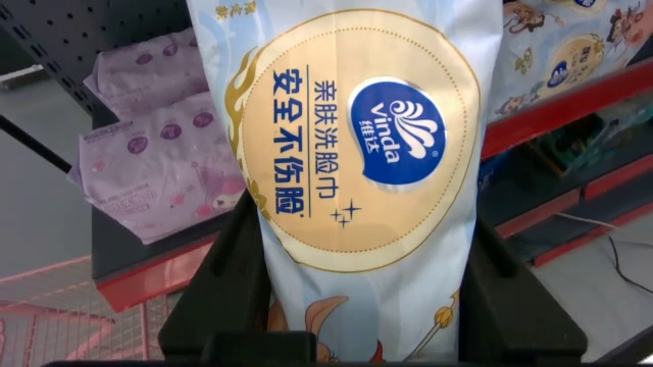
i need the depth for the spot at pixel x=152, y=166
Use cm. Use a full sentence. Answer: The camera is separated from the spot at pixel x=152, y=166 by 27.9 cm.
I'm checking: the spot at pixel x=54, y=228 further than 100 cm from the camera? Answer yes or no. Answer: yes
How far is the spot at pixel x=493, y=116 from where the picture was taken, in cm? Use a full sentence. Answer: Along the camera's viewing axis, the spot at pixel x=493, y=116 is 39.8 cm out.
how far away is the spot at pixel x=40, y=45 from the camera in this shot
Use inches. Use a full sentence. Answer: In camera coordinates, the spot at pixel x=40, y=45 has a depth of 16.8 in.
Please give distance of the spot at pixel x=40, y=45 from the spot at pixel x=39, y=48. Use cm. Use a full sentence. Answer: The spot at pixel x=40, y=45 and the spot at pixel x=39, y=48 are 0.5 cm apart.
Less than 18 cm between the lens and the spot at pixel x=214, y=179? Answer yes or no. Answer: no
